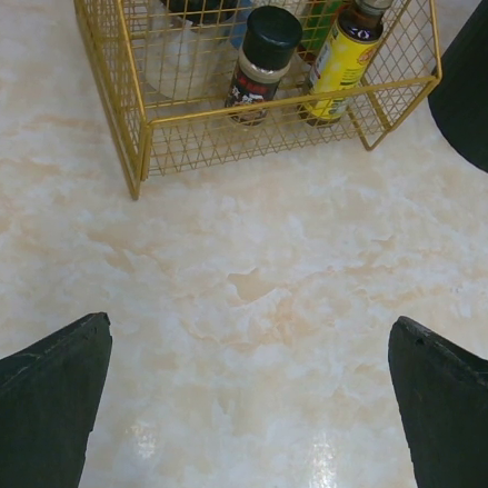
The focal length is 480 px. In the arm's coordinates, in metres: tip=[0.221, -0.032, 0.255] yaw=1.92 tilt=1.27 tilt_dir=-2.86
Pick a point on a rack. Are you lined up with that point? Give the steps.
Rack: at (215, 139)
Spot straight below the gripper: (168, 410)
Error right in the picture ≈ 0.027 m
Error up in the picture ≈ 0.252 m
Picture right, in the arm's axes = (cos(yaw), sin(yaw)) = (cos(1.92), sin(1.92)) = (-0.342, 0.940)
Picture up, in the arm's axes = (-sin(yaw), cos(yaw)) = (-0.940, -0.342)
Move = error right × picture right + error up × picture up = 0.027 × (-0.342, 0.940) + 0.252 × (-0.940, -0.342) = (-0.246, -0.061) m
Goal = tip + move = (0.221, -0.032) + (-0.246, -0.061) = (-0.025, -0.093) m
Distance to move = √((-0.246)² + (-0.061)²) = 0.253 m
Lined up (within 0.02 m)? 0.253 ≥ 0.02, so no
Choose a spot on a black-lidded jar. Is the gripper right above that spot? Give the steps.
Black-lidded jar: at (274, 28)
Spot straight below the gripper: (168, 410)
Error right in the picture ≈ 0.044 m
Error up in the picture ≈ 0.248 m
Picture right, in the arm's axes = (cos(yaw), sin(yaw)) = (cos(1.92), sin(1.92)) = (-0.342, 0.940)
Picture up, in the arm's axes = (-sin(yaw), cos(yaw)) = (-0.940, -0.342)
Move = error right × picture right + error up × picture up = 0.044 × (-0.342, 0.940) + 0.248 × (-0.940, -0.342) = (-0.248, -0.043) m
Goal = tip + move = (0.221, -0.032) + (-0.248, -0.043) = (-0.027, -0.075) m
Distance to move = √((-0.248)² + (-0.043)²) = 0.252 m
Lined up (within 0.02 m)? 0.252 ≥ 0.02, so no
